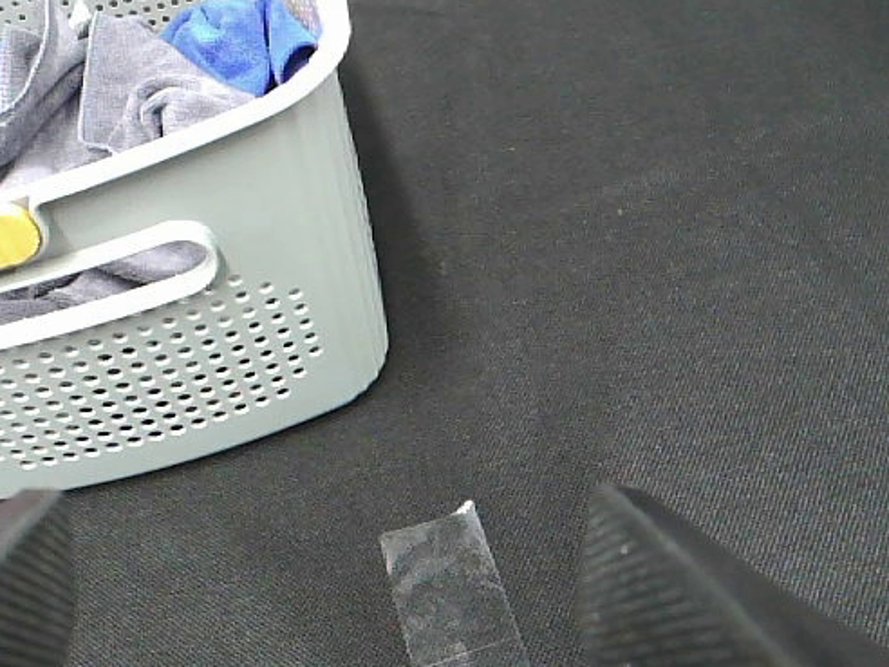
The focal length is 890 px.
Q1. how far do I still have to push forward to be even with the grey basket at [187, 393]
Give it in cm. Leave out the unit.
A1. 25.1

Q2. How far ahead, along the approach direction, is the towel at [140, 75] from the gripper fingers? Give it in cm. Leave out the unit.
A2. 38.9

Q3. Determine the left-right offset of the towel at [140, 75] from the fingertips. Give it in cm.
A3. 9.3 left

